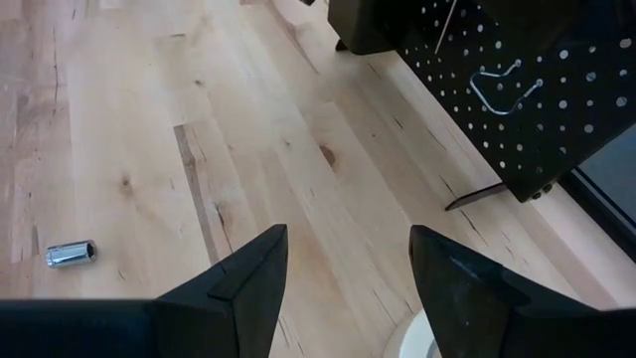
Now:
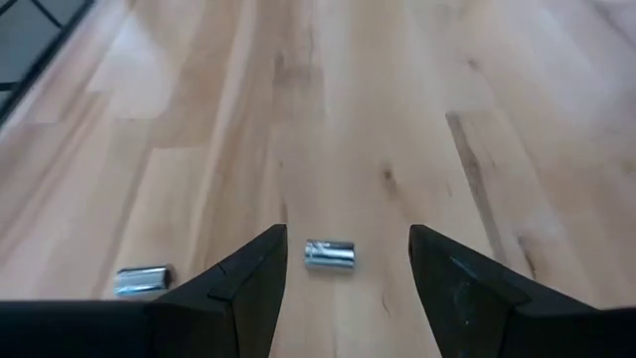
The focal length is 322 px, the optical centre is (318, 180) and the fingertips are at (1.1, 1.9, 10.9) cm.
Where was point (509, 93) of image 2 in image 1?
[221, 104]
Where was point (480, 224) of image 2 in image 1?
[192, 203]
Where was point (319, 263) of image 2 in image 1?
[61, 262]
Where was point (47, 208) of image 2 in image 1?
out of view
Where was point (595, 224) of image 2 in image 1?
[263, 184]
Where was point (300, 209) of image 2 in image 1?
[50, 226]
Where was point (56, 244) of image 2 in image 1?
out of view
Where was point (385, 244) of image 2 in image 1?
[122, 235]
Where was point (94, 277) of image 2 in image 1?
out of view
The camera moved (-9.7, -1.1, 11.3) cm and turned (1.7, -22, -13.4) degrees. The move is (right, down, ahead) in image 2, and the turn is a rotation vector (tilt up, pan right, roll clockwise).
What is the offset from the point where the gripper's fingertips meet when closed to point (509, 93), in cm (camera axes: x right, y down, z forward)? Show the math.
Match in image 1: (221, 104)
Lens distortion: small
Corrected for the turn = (221, 104) rotated by (-1.7, 22, 13.4) degrees = (365, 111)
Disparity in x = 365 - 509 = -144 px
Pixels from centre = 365 - 318 = 47 px
Depth = (focal length * move right - pixels from centre * move ahead) / disparity = (322 * (-9.7) - 47 * 11.3) / (-144) = (-3123.4 - 531.1) / (-144) = -3654.5 / (-144) = 25.4 cm
Right of the camera = (x - centre x) * depth / focal length = (509 - 318) * 25.4 / 322 = 15.1 cm
Down from the camera = (y - centre y) * depth / focal length = (93 - 180) * 25.4 / 322 = -6.9 cm
From the fingertips = (right, down, depth) - fingertips = (15.1, -6.9, 25.4) - (1.1, 1.9, 10.9) = (14.0, -8.8, 14.5) cm
If I closed now, would that point be between the fingertips? no
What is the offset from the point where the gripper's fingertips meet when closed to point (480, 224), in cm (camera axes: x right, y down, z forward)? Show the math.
Match in image 1: (192, 203)
Lens distortion: small
Corrected for the turn = (192, 203) rotated by (-1.7, 22, 13.4) degrees = (318, 197)
Disparity in x = 318 - 480 = -162 px
Pixels from centre = 318 - 318 = 0 px
Depth = (focal length * move right - pixels from centre * move ahead) / disparity = (322 * (-9.7) - 0 * 11.3) / (-162) = (-3123.4 - 0) / (-162) = -3123.4 / (-162) = 19.3 cm
Right of the camera = (x - centre x) * depth / focal length = (480 - 318) * 19.3 / 322 = 9.7 cm
Down from the camera = (y - centre y) * depth / focal length = (224 - 180) * 19.3 / 322 = 2.6 cm
From the fingertips = (right, down, depth) - fingertips = (9.7, 2.6, 19.3) - (1.1, 1.9, 10.9) = (8.6, 0.7, 8.4) cm
If I closed now, would that point be between the fingertips? no
